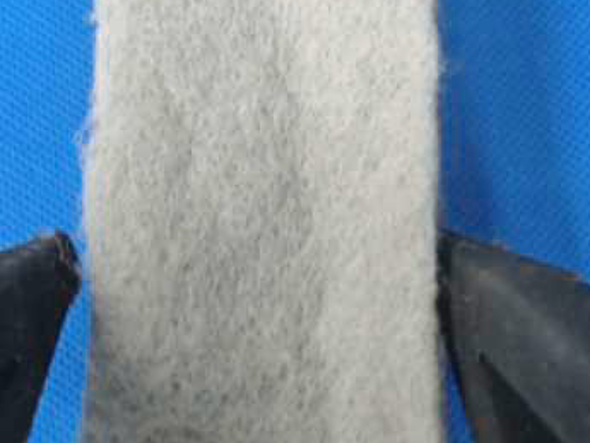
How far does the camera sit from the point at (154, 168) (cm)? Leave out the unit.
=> 16.1
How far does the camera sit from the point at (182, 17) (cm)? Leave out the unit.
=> 16.4
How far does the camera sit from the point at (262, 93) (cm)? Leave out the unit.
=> 16.3
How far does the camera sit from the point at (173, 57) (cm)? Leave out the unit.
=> 16.3
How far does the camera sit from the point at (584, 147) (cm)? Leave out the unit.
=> 19.3
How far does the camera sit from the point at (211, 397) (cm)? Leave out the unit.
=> 16.1
